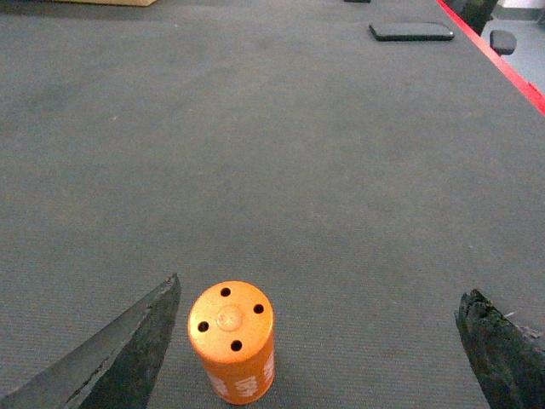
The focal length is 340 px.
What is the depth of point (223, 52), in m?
0.669
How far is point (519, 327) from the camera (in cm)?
7.8
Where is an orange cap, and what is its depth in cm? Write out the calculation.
Location: (232, 319)
Opposite edges: (192, 343), (273, 342)
Span in pixels = sqrt((273 - 192)^2 + (343 - 342)^2) = 81 px
Real span ≈ 4.2 cm
Depth = focal length * real span / span in pixels = 340 * 4.2 / 81 = 17.6 cm
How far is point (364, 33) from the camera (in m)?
0.764
